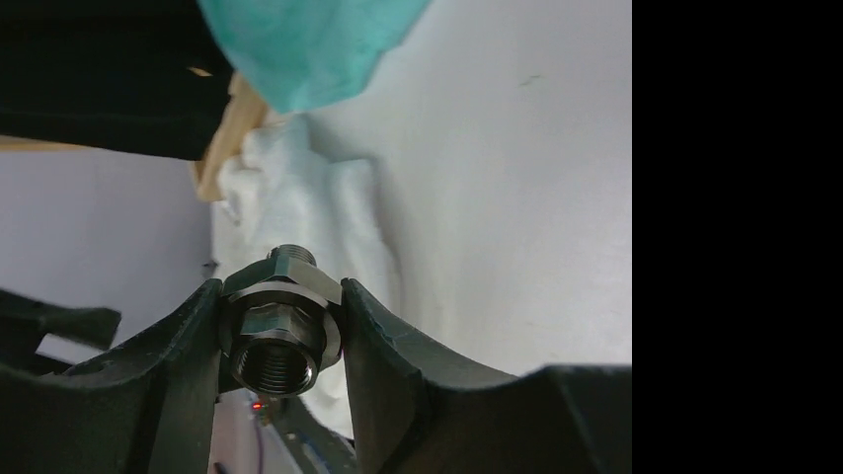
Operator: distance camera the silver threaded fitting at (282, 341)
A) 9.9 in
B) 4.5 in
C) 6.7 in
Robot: B
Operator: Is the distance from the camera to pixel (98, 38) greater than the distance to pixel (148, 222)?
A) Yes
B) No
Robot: B
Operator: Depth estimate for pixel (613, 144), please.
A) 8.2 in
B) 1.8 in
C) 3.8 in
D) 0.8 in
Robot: A
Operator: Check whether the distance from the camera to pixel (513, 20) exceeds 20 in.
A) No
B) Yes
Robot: A
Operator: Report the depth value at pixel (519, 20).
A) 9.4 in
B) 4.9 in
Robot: A
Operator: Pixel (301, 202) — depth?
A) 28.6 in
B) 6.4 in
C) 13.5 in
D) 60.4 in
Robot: C
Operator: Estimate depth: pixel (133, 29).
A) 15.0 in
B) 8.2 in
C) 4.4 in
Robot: A
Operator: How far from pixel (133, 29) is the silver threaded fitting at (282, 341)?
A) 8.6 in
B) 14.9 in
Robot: B
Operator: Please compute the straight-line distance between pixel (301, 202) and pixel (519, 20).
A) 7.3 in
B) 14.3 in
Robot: A
